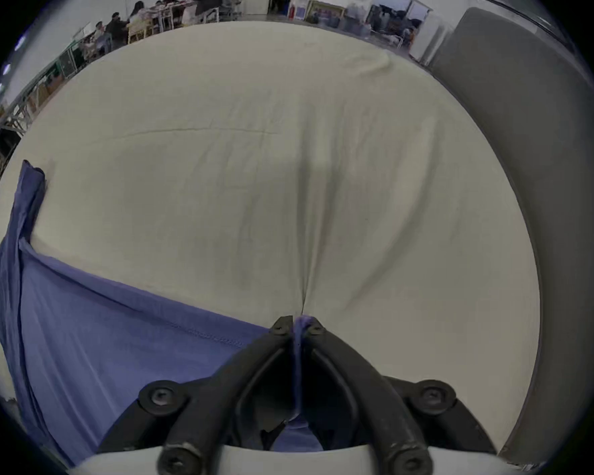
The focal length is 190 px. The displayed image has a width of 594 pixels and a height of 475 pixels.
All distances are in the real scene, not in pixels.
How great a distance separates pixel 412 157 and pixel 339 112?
4.40 inches

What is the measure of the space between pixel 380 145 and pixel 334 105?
0.083 metres

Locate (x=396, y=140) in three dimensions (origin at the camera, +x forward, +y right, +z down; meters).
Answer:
(0.202, 0.127, -0.124)

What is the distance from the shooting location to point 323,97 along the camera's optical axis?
216 mm

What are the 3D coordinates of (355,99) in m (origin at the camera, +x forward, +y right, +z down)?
(0.216, 0.083, -0.196)

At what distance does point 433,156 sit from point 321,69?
0.727 ft

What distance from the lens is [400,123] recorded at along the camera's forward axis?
0.688 ft

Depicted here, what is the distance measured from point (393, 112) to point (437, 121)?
0.130 metres

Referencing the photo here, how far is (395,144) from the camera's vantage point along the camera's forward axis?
7.94 inches

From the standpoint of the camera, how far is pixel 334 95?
21.6cm

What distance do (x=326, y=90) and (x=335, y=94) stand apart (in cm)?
1.6

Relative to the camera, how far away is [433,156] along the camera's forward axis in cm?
20.2

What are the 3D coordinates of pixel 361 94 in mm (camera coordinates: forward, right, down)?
(222, 98, -214)

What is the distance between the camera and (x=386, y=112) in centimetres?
21.4

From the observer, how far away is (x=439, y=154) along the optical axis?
0.204 meters

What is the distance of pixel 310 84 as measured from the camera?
0.719 ft

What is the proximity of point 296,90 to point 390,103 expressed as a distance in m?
0.147
